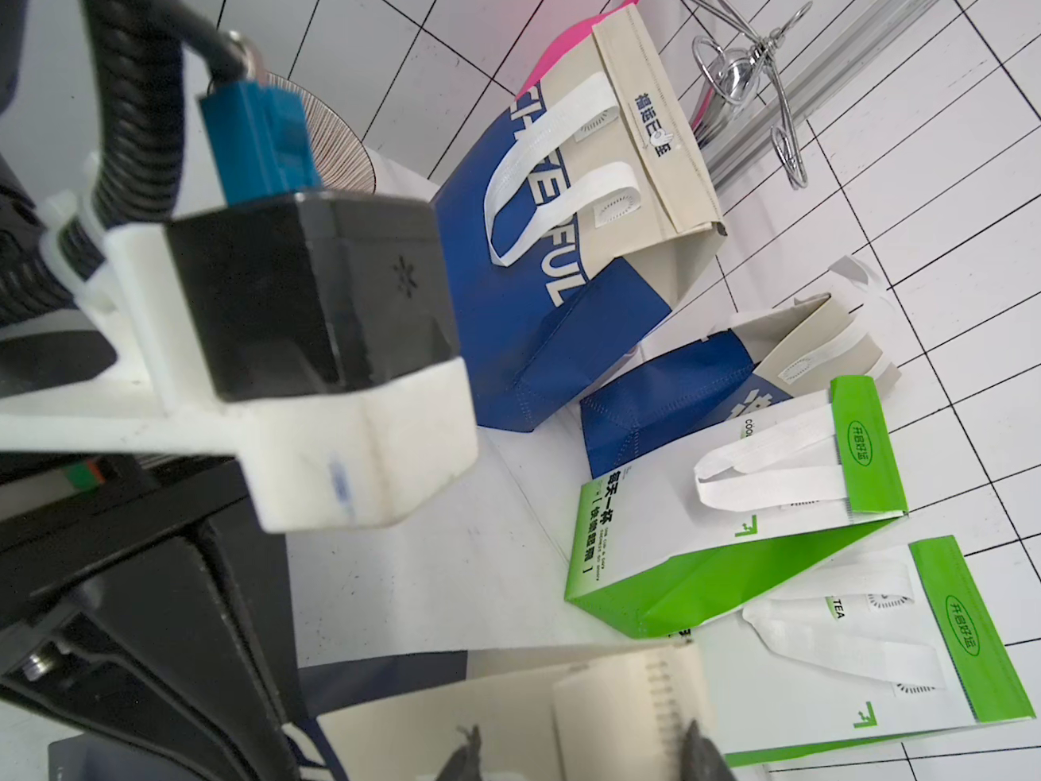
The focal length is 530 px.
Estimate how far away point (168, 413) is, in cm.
8.9
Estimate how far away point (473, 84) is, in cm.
55.7
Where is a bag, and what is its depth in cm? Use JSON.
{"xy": [578, 205], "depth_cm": 34.8}
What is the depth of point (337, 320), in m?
0.080
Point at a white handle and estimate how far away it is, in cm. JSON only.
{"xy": [589, 106], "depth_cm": 37.0}
